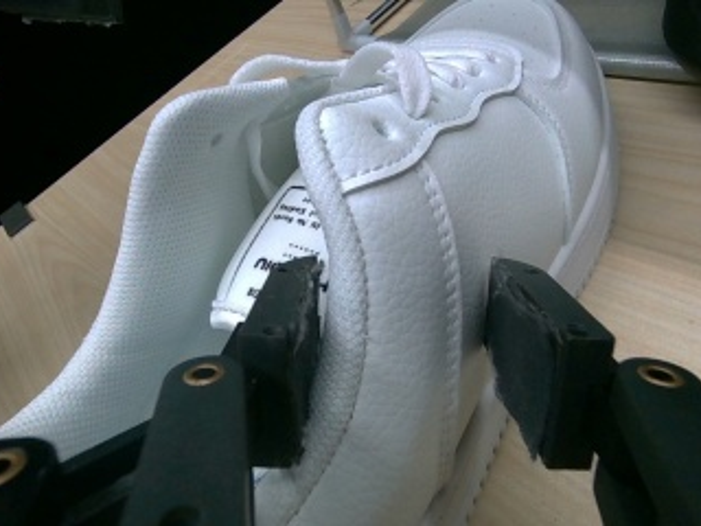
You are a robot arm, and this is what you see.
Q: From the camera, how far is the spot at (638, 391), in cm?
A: 6.2 centimetres
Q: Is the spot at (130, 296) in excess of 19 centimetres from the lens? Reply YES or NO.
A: NO
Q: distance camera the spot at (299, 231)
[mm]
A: 104 millimetres
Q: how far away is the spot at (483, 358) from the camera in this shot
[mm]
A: 98 millimetres
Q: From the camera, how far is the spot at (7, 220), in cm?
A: 37.6 centimetres
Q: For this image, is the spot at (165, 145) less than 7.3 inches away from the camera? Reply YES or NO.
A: YES
